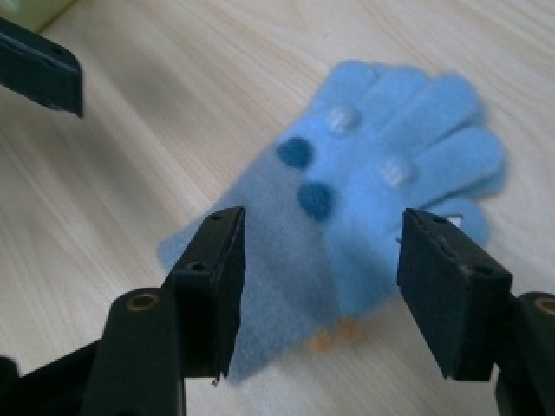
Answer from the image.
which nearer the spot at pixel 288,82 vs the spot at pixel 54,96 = spot at pixel 54,96
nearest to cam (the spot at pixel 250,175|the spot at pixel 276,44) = spot at pixel 250,175
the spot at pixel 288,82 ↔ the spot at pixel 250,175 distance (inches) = 2
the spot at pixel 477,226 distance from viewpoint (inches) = 5
